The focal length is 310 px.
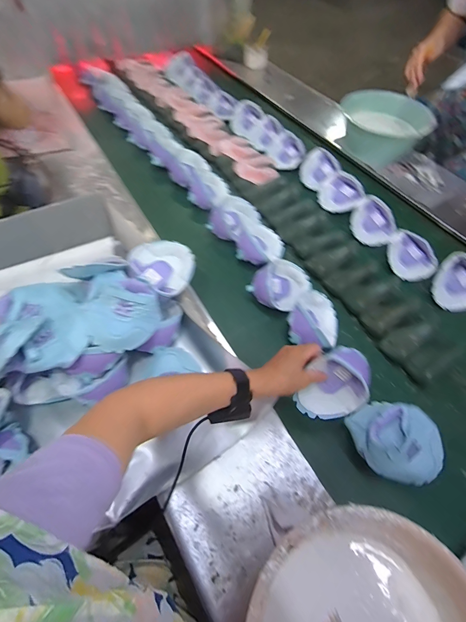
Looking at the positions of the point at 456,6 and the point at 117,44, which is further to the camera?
the point at 117,44

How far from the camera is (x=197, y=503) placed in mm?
534

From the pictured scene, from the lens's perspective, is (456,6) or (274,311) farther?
(456,6)

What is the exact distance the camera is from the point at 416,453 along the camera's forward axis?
0.551 m

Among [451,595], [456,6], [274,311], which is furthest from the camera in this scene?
[456,6]

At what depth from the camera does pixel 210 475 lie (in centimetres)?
56.1

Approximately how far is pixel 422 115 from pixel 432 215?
0.381 metres

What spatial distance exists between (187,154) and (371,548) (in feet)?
3.818

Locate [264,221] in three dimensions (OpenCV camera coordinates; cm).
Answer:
(9.4, -26.9, 95.1)

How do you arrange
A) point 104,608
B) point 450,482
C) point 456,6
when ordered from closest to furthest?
1. point 104,608
2. point 450,482
3. point 456,6

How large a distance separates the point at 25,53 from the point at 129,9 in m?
0.509

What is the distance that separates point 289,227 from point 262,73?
1.195 meters

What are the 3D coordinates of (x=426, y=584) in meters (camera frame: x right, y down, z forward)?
(0.296, 0.417, 0.481)

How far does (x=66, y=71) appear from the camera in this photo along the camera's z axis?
57.69 inches

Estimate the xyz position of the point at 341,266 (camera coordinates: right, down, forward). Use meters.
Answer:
(0.292, -0.119, 0.846)

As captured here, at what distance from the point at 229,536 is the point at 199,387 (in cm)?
29.0

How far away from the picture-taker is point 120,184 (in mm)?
1063

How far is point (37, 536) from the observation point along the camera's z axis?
0.647 feet

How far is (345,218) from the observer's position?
3.266ft

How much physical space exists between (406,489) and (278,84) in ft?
5.972

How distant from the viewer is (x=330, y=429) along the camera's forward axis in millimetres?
830

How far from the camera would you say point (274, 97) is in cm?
164.8

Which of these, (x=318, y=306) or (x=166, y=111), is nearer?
(x=318, y=306)
